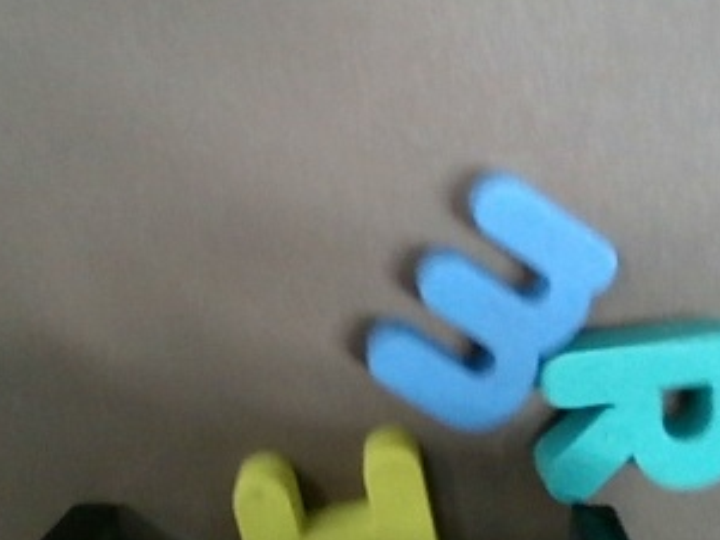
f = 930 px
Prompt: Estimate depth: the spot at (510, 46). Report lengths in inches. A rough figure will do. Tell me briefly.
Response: In this image, the depth of the spot at (510, 46) is roughly 5in.

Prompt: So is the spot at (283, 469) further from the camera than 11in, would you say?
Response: no

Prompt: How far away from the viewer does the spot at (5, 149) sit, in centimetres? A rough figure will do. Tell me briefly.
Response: In this image, the depth of the spot at (5, 149) is roughly 14cm.

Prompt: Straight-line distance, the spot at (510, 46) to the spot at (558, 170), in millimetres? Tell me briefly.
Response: The actual distance between the spot at (510, 46) and the spot at (558, 170) is close to 20mm.

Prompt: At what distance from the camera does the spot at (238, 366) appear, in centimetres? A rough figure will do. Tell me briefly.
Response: Along the camera's viewing axis, the spot at (238, 366) is 15cm out.

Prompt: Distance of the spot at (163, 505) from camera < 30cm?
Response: yes

